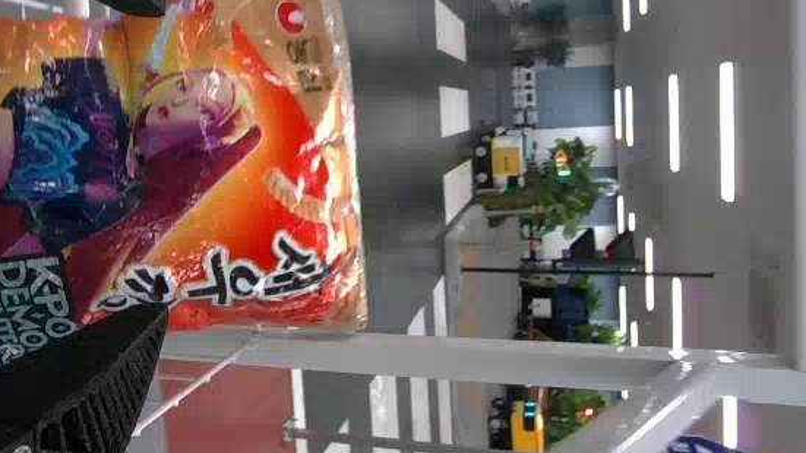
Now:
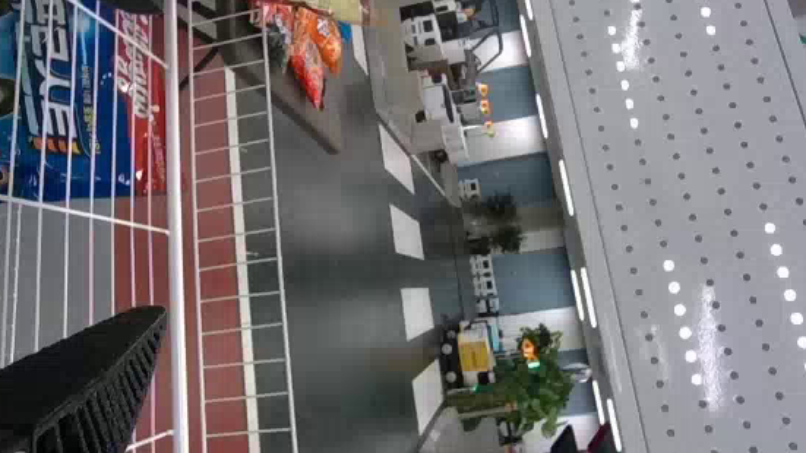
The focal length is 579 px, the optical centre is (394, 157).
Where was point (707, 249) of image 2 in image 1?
out of view
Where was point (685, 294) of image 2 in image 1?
out of view
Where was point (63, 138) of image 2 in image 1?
out of view
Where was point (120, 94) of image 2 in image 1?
out of view
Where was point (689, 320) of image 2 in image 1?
out of view
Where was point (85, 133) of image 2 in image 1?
out of view
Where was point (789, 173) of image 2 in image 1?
out of view
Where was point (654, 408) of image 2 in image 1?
out of view
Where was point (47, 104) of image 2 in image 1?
out of view
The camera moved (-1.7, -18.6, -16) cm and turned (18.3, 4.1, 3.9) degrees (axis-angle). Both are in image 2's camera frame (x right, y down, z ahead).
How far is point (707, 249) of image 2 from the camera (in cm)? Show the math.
Same point in image 1: out of view, so can't triangulate
Depth by eye ≈ 42.0 cm
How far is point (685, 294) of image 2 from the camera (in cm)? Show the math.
Same point in image 1: out of view, so can't triangulate
Depth by eye ≈ 41.6 cm
